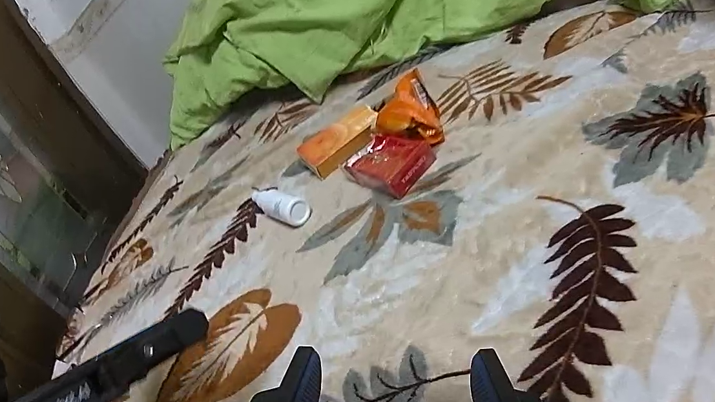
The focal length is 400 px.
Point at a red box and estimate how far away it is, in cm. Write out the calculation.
Position in the image: (388, 166)
Edge pixels: (367, 187), (415, 139)
Apparent span = √((415 − 367)² + (187 − 139)²) = 68 px
True span ≈ 6.4 cm
Distance from the camera = focal length × true span / apparent span = 400 × 6.4 / 68 = 37.6 cm
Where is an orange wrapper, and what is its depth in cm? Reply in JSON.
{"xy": [409, 114], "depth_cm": 36.0}
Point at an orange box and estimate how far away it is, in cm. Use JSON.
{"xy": [345, 137], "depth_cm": 43.2}
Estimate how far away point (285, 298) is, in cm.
33.0
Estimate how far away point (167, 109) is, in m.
1.070
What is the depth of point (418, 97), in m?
0.379
